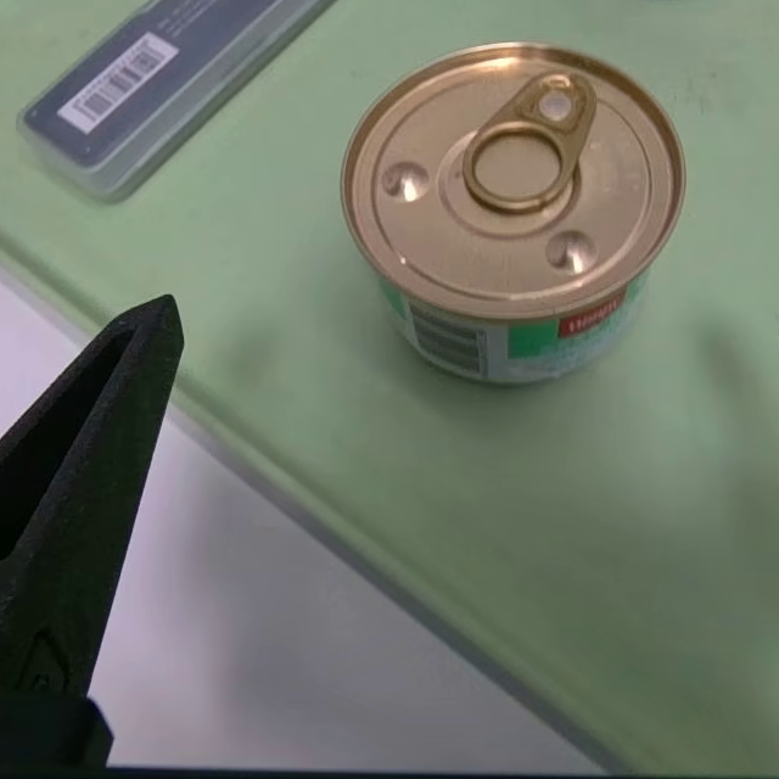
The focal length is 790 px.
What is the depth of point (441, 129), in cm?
16.1
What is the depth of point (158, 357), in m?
0.113
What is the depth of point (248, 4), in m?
0.216
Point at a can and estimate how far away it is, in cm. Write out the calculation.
Pixel: (510, 177)
Opposite edges: (379, 278), (674, 130)
Apparent size = sqrt((674 - 379)^2 + (278 - 130)^2) = 330 px
Real size ≈ 6.5 cm
Distance = focal length * real size / apparent size = 790 * 6.5 / 330 = 15.6 cm
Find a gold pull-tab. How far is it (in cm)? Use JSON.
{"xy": [548, 113], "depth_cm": 16.0}
